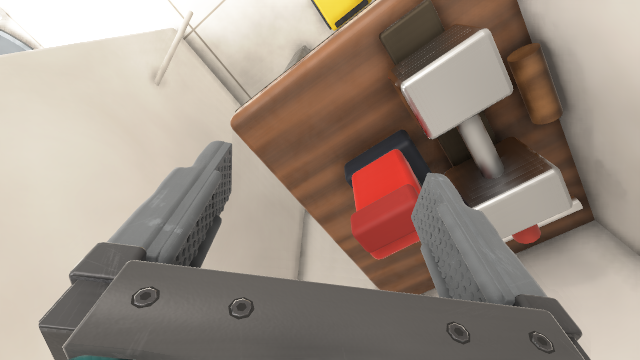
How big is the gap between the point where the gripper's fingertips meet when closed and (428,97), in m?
0.23

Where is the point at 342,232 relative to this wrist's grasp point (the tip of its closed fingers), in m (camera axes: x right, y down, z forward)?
(0.037, 0.094, 0.397)

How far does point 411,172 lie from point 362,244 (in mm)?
104

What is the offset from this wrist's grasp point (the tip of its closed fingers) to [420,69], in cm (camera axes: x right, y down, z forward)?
(10.2, -11.7, 16.6)

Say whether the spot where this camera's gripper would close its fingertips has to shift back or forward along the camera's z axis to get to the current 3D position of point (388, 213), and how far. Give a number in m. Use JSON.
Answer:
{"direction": "forward", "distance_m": 0.111}

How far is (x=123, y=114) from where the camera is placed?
67.1cm

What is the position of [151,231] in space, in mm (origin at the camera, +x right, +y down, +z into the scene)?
(-47, 14, 84)

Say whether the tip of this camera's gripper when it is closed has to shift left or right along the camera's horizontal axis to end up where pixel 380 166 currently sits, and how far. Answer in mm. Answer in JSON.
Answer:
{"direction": "right", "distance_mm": 69}

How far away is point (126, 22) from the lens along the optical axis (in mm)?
1087

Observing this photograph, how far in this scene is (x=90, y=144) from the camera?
0.56m

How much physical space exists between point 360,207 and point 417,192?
0.231 feet

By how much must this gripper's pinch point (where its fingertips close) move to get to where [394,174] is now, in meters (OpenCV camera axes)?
(0.078, -0.007, 0.182)

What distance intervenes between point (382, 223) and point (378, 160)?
0.433 feet

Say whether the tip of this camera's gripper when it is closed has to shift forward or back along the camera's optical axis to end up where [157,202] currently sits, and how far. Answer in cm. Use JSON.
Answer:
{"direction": "back", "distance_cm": 5.8}

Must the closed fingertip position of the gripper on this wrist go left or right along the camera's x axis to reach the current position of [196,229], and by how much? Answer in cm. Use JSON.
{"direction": "left", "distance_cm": 4.7}

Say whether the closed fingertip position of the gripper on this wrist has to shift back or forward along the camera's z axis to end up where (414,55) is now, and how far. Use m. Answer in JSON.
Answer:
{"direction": "forward", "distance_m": 0.213}

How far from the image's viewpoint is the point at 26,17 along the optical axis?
1085mm

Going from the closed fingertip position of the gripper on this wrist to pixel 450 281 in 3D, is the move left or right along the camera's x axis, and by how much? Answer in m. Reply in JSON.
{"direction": "right", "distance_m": 0.045}

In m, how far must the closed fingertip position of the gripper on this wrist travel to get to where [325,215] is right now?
0.38

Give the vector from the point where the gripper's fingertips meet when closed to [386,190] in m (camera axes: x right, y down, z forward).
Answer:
(0.067, 0.010, 0.169)
